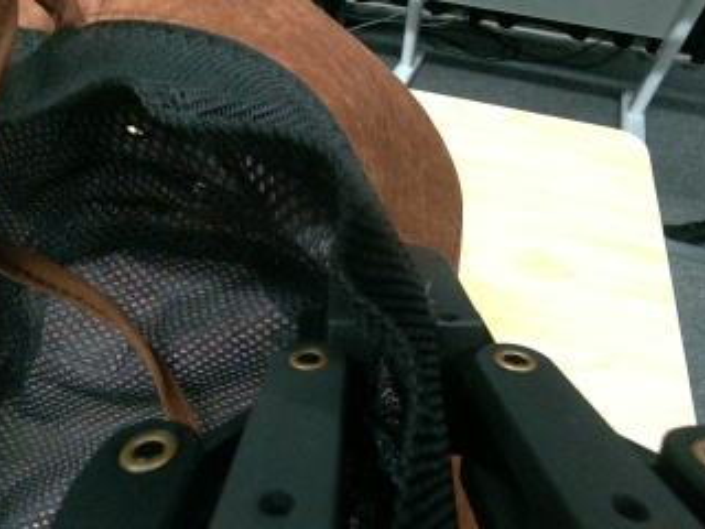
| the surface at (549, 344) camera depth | 0.27 m |
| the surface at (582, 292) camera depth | 0.30 m |
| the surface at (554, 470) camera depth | 0.05 m |
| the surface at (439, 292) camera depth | 0.09 m |
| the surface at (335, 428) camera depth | 0.06 m |
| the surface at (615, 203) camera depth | 0.36 m |
